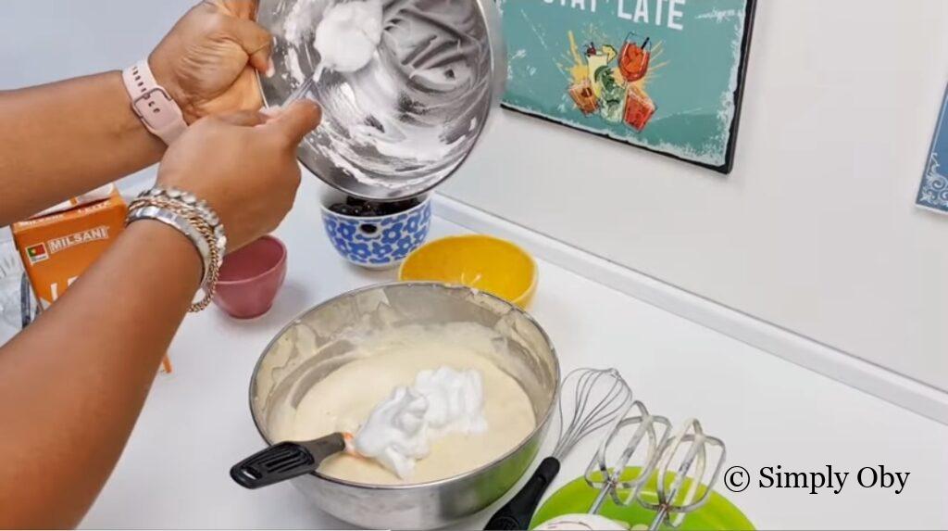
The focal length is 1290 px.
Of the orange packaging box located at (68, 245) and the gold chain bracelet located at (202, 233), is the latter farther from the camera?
no

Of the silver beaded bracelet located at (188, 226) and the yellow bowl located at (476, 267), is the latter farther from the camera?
yes

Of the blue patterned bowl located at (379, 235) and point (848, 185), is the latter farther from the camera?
no

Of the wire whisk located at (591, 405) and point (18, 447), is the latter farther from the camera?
no

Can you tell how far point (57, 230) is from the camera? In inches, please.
43.7 inches or so.

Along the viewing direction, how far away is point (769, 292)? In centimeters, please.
The camera is 112.8 centimeters from point (769, 292).

